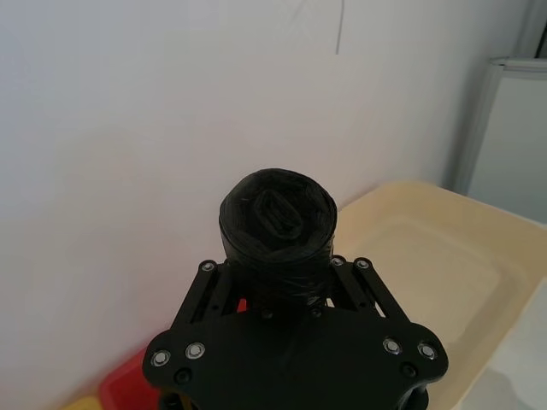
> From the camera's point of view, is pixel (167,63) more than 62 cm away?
no
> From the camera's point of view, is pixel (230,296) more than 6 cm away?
yes
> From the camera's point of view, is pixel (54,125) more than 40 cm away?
no
